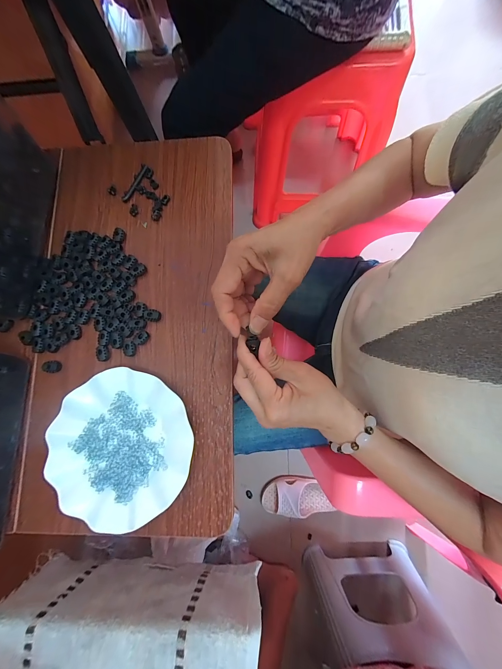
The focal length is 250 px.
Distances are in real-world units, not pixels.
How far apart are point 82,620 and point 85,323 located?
1.286ft

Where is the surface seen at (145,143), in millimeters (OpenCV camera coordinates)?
(-171, -308, 404)

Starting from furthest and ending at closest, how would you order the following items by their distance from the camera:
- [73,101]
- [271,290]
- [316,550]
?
1. [316,550]
2. [73,101]
3. [271,290]

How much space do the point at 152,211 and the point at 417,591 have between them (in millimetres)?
971

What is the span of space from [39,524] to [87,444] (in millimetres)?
125

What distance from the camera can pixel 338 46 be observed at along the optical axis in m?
0.43

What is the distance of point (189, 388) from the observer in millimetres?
346

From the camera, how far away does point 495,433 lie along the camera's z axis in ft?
0.56

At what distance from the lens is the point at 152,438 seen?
0.33 metres

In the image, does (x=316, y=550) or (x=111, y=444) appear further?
(x=316, y=550)

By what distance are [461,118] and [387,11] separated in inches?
15.42

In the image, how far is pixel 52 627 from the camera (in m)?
0.32

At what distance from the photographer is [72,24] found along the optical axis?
277 mm

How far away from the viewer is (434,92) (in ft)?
3.45

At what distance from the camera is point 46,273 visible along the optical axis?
1.228 ft

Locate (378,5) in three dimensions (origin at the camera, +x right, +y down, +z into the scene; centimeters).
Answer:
(19.4, -50.0, 38.1)

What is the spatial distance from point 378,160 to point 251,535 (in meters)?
0.93

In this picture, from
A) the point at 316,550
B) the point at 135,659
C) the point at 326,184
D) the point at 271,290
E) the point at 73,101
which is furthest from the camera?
the point at 326,184

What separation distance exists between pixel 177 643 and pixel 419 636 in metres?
0.50

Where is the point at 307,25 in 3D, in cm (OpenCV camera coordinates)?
(8.8, -48.0, 38.9)

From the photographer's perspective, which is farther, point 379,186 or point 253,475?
point 253,475

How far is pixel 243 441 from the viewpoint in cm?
39.8

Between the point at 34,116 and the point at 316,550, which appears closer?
the point at 34,116
